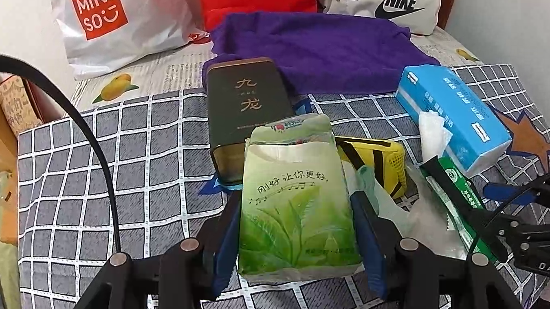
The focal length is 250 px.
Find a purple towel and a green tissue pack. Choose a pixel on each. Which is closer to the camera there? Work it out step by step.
Purple towel: at (321, 53), depth ~ 39.8 cm
Green tissue pack: at (296, 229), depth ~ 9.6 cm
Depths: 9.6 < 39.8
Answer: green tissue pack
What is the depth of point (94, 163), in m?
0.223
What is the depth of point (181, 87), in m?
0.329
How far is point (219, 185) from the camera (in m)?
0.227
